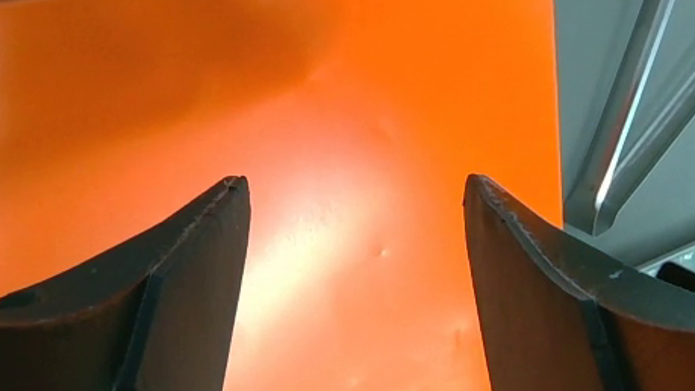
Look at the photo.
Find the distance between the lid located at (x=359, y=144) and the camera. I need it in cm. Answer in JSON. Answer: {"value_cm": 18.9}
